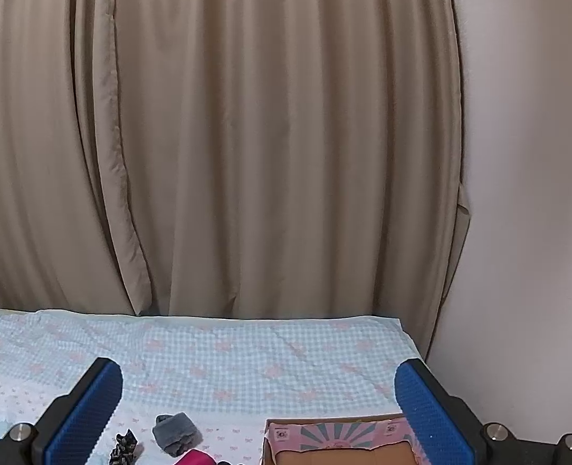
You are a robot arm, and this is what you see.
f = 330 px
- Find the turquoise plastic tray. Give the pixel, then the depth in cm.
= not in frame
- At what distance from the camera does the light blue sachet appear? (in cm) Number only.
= light blue sachet not found
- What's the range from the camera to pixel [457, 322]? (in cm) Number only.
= 90.1
